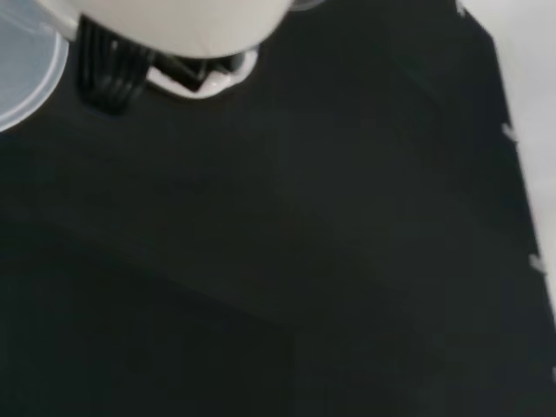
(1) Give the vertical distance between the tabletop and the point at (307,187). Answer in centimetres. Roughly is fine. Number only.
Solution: 0
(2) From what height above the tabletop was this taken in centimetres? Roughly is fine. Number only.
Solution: 32
